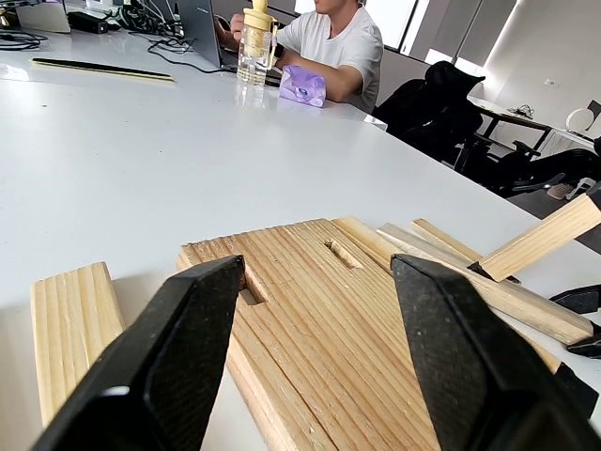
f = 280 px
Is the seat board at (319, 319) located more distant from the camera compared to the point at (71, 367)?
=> Yes
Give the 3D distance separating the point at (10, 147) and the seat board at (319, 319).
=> 33.4 cm
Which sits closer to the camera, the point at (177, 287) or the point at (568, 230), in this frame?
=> The point at (177, 287)
